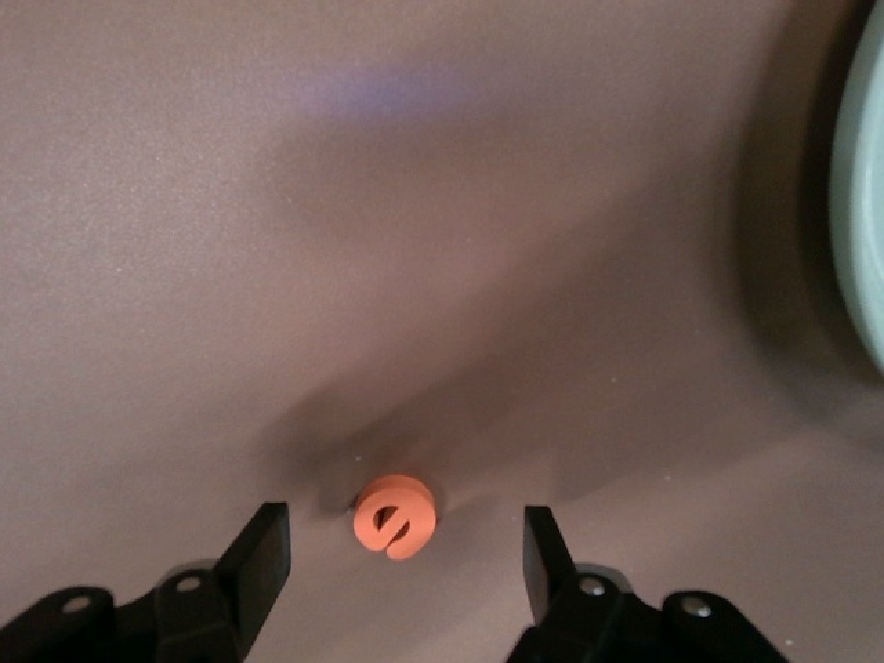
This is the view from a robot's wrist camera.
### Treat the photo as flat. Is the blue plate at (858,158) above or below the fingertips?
above

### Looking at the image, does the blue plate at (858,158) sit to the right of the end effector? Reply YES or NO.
YES

